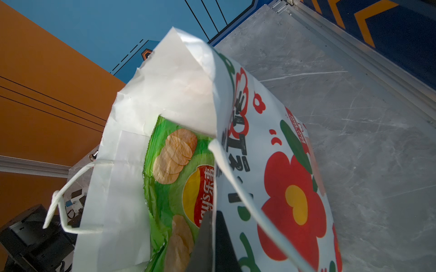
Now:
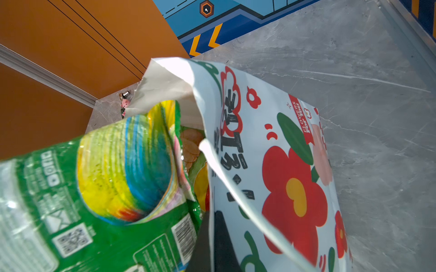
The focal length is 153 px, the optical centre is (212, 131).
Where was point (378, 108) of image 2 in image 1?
[313, 98]
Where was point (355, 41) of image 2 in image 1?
[279, 46]
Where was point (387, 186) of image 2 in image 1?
[342, 168]
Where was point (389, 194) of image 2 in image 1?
[346, 175]
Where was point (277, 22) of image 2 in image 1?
[215, 48]
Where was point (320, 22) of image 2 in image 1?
[248, 38]
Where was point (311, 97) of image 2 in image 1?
hidden
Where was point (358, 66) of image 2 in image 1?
[287, 66]
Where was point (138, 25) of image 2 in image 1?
[89, 88]
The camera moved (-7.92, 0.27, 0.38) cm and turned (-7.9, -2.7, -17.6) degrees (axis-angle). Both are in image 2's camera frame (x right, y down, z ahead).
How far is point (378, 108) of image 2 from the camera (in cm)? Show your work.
In image 1: (313, 98)
Lens distortion: small
Corrected for the turn = (313, 98) rotated by (7.9, 2.7, 17.6) degrees = (335, 110)
Shift in x = 335 - 378 = -43 px
Pixels from centre = 335 - 212 = 123 px
Depth = (focal length * move right - pixels from centre * move ahead) / shift = (153 * (-7.92) - 123 * 0.38) / (-43) = (-1211.76 - 46.74) / (-43) = -1258.5 / (-43) = 29.3 cm
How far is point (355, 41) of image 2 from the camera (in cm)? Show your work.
In image 1: (279, 46)
Lens distortion: small, but non-square pixels can throw off triangulation
Depth ≈ 35.3 cm
